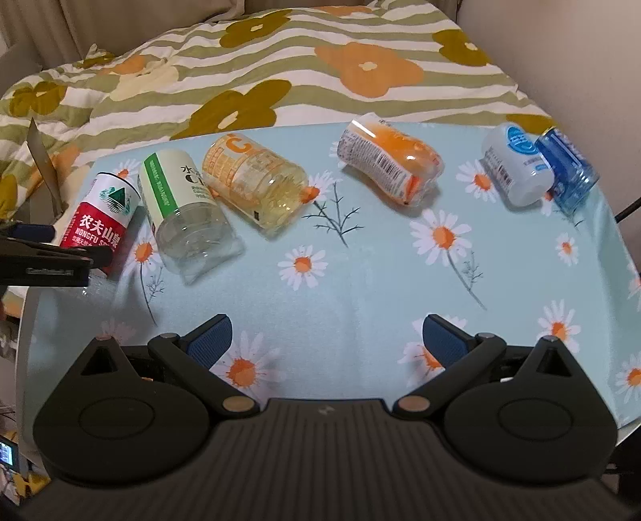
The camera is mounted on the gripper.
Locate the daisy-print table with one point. x=361, y=281
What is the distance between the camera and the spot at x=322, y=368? Roughly 21.1 centimetres
